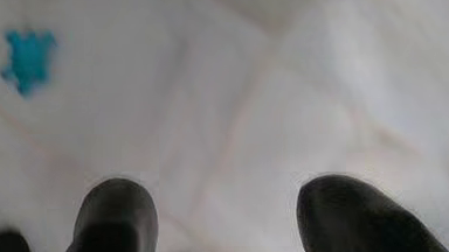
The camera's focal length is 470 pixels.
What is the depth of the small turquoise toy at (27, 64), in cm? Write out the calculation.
Real size ≈ 9.2 cm
Endpoints: (25, 96), (31, 31)
Apparent size = √((31 − 25)² + (96 − 31)²) = 65 px
Depth = focal length × real size / apparent size = 470 × 9.2 / 65 = 66.5 cm
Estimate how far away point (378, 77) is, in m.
0.629
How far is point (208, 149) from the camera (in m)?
0.644
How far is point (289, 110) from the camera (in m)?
0.637
